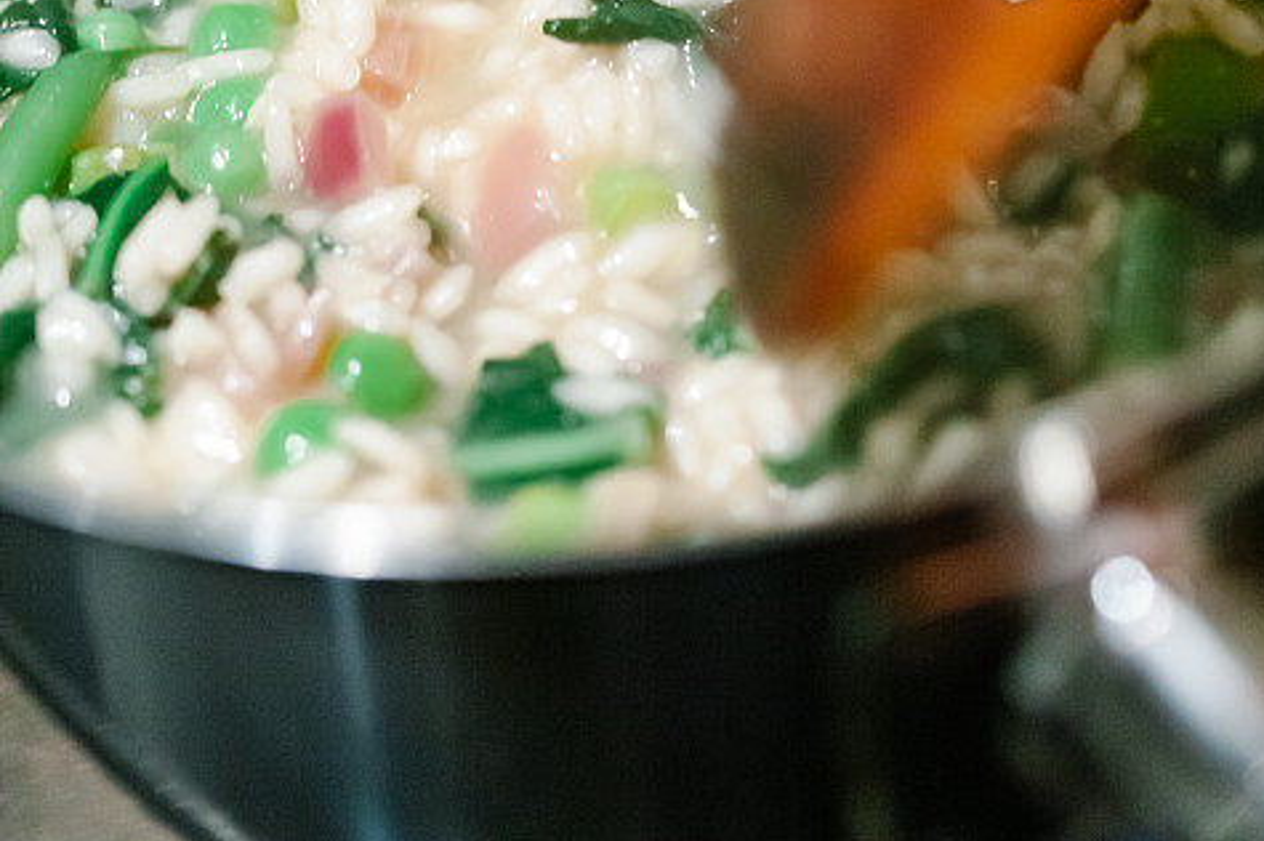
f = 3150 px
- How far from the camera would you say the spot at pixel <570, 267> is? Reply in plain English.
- I'd say 46.9 cm.
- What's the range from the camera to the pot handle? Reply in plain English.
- Its depth is about 31.9 cm.
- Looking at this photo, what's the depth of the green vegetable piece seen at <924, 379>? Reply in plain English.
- Looks like 41.5 cm.
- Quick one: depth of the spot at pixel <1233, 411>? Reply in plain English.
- Close to 32.3 cm.
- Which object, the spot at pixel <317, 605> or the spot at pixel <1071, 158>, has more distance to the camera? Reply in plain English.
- The spot at pixel <1071, 158> is further.
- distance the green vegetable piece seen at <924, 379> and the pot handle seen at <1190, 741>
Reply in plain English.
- My estimate is 10.1 cm.
